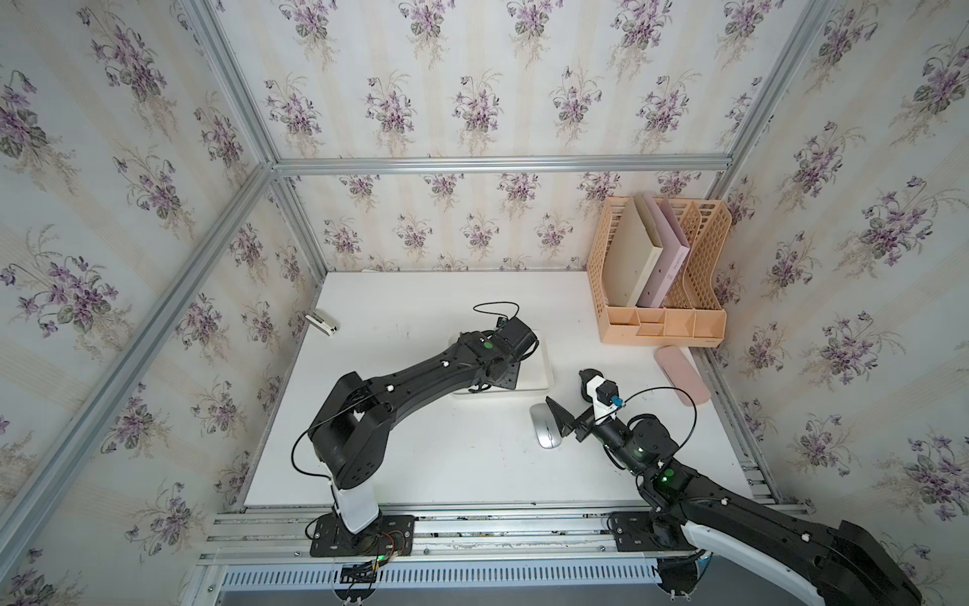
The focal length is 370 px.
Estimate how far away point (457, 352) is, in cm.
58.5
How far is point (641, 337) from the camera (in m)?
1.02
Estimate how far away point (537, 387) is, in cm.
95.2
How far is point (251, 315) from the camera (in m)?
0.90
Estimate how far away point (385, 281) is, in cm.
123.7
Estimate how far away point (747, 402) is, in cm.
95.5
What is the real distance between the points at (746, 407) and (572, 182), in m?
0.76
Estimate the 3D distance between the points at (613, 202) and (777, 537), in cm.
83.8
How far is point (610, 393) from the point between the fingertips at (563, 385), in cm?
14.4
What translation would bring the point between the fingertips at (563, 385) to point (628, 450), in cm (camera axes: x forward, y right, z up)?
-13.2, 8.4, -8.2
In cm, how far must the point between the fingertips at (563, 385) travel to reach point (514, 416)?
20.1
